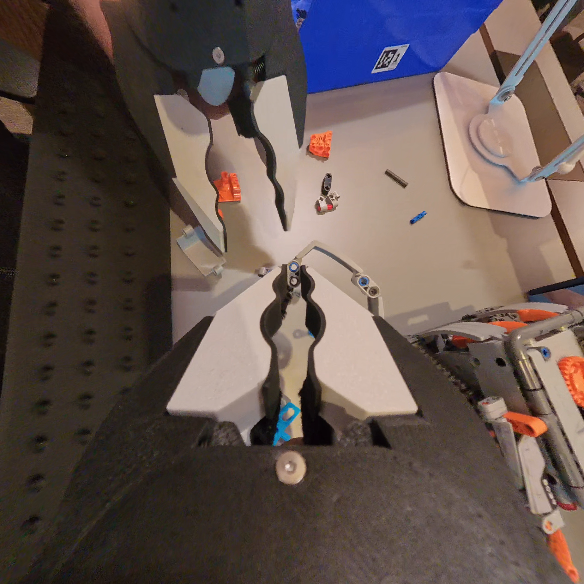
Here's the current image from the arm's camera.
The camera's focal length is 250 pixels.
depth of the spot at pixel <322, 260>
Looks like 0.260 m.
Quick one: depth of the spot at pixel <41, 366>?
Roughly 0.170 m.
I'm wondering how far the spot at pixel <41, 366> is from the spot at pixel <322, 260>.
They're about 0.231 m apart.
Estimate the distance from the camera to the spot at pixel <359, 213>.
0.285 m from the camera.
How far apart are the spot at pixel <359, 213> and the spot at pixel <221, 77> in real space, point to point?
Looks like 0.184 m.
Say whether the spot at pixel <58, 288> sits closer to the lens than the spot at pixel <317, 348> does. (yes/no)
No.
how far is the spot at pixel <128, 16> from the spot at pixel <58, 288> in real life
They're about 0.168 m apart.
